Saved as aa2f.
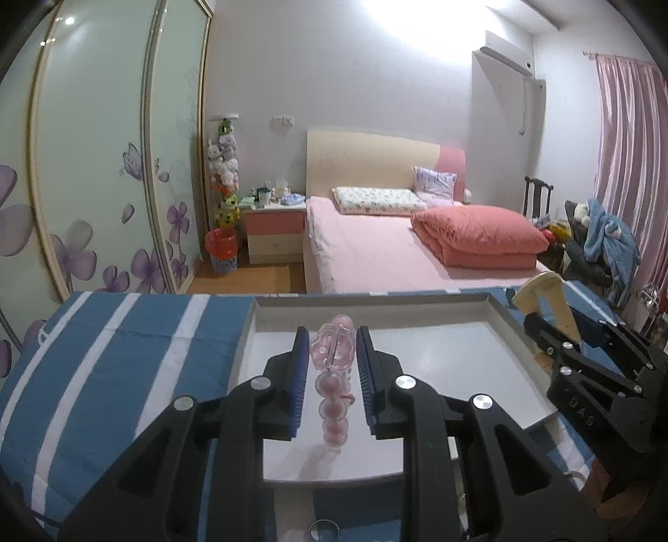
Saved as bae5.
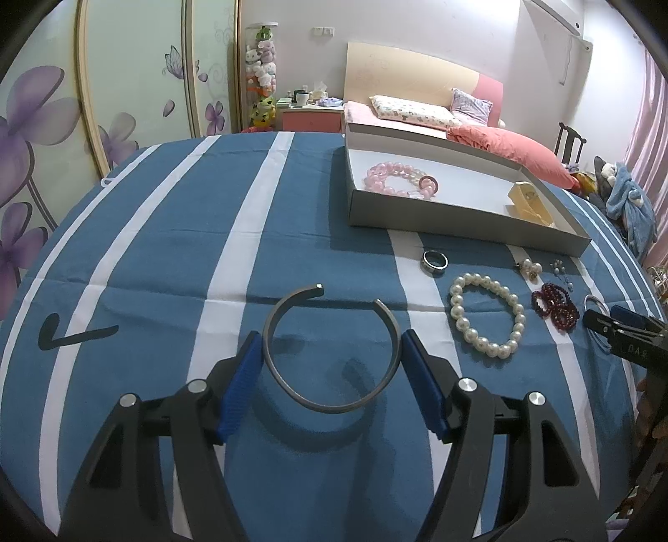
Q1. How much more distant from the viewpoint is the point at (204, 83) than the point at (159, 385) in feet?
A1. The depth gap between the point at (159, 385) and the farther point at (204, 83) is 3.2 ft.

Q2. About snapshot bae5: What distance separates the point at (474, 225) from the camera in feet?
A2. The distance from the camera to the point at (474, 225) is 0.7 ft.

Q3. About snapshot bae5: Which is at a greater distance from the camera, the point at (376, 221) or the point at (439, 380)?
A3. Ranking the point at (376, 221) and the point at (439, 380) by depth, the farther comes out as the point at (376, 221).

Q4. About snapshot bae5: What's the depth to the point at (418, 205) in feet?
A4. The point at (418, 205) appears at a camera distance of 0.6 ft.

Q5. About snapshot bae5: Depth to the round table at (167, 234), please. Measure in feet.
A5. Measured from the camera, the round table at (167, 234) is 0.6 ft away.

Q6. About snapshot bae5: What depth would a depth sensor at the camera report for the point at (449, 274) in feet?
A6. The point at (449, 274) lies at roughly 0.6 ft from the camera.

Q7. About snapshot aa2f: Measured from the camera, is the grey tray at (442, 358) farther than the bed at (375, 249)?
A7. No.

